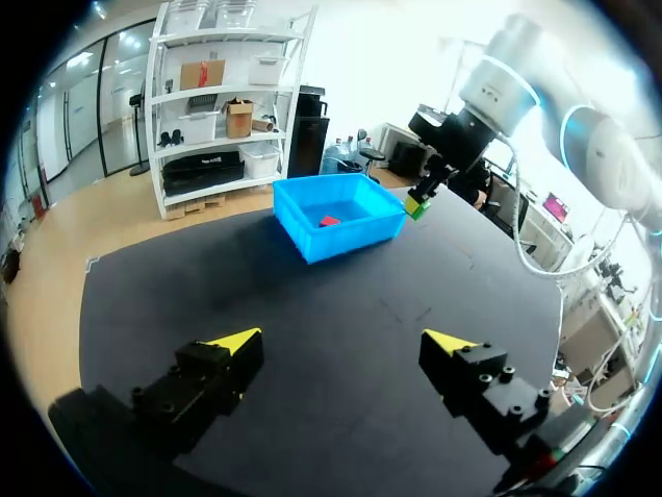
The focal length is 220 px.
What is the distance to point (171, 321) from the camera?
222mm

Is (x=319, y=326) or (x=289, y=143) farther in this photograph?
(x=289, y=143)

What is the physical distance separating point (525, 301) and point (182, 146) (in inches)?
72.48

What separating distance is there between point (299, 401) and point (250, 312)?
13.0 centimetres

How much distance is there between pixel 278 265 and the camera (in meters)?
0.337

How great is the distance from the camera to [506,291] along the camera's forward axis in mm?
391

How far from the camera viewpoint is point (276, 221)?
0.420 m

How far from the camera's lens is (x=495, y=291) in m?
0.382

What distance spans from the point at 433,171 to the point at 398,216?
14.3cm

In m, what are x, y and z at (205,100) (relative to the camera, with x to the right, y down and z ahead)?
(-0.921, -1.070, 1.123)

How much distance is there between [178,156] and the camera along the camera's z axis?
136.5 centimetres

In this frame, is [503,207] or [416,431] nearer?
[416,431]

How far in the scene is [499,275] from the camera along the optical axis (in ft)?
1.410

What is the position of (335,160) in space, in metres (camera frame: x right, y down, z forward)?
(0.040, -0.852, 2.018)

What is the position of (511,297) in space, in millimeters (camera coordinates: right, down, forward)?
(424, 114, 378)

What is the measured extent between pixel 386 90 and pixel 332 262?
2.648 meters

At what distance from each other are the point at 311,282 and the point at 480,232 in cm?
57.3

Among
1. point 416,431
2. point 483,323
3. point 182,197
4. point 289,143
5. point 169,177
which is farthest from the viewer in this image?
point 289,143

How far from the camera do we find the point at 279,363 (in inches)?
8.74

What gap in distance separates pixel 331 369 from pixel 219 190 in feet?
5.503

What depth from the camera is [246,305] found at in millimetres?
271

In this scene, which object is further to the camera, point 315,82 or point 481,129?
point 315,82

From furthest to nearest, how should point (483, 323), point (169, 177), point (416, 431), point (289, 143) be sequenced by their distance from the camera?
1. point (289, 143)
2. point (169, 177)
3. point (483, 323)
4. point (416, 431)
